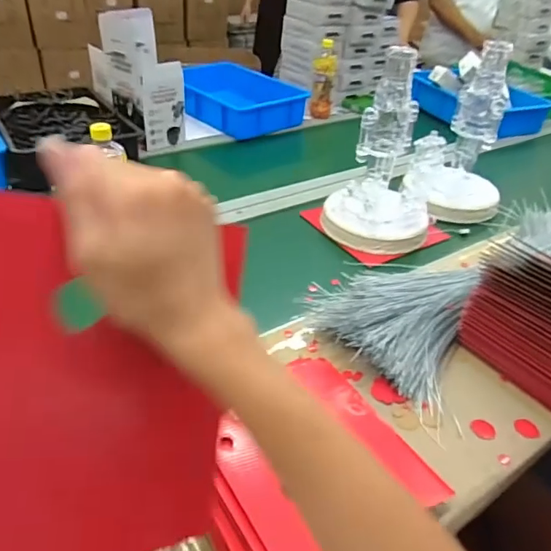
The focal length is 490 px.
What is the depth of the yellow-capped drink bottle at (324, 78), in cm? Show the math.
Edges: (327, 38), (320, 119)
True span: about 24.5 cm
Span in pixels = sqrt((327 - 320)^2 + (119 - 38)^2) = 81 px
Depth = focal length * true span / span in pixels = 490 * 24.5 / 81 = 148.2 cm
